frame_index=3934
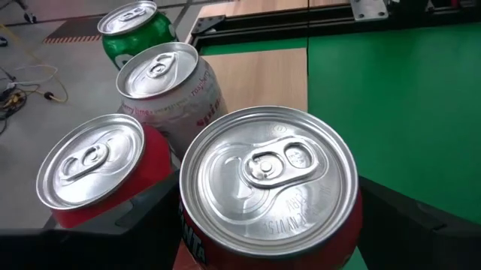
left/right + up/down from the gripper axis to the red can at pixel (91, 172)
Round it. Jog 8 centimeters left and 0 centimeters up.
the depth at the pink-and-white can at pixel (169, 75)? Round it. About 15 centimeters.
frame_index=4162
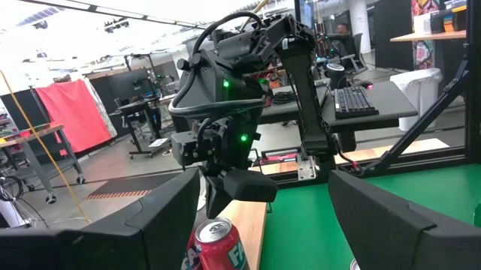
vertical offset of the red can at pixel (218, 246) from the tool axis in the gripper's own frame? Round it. The red can at pixel (218, 246) is 19 centimeters down.
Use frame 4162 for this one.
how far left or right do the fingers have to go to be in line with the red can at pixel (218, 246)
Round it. About 4 centimeters left.
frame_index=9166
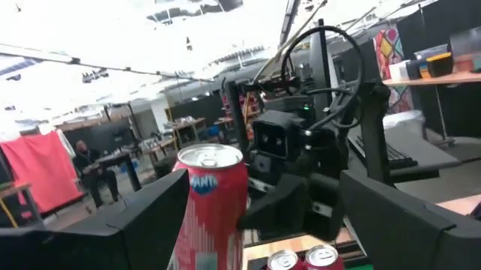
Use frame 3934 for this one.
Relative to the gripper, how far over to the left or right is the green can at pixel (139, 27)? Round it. Just about 9 centimeters left.
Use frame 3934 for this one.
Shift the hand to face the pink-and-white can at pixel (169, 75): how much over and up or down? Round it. 5 centimeters left and 4 centimeters up in the gripper frame.
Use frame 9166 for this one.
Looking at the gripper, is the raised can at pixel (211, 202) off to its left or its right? The raised can at pixel (211, 202)? left.
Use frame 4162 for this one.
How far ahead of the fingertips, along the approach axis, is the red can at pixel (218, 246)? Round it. 16 centimeters ahead.
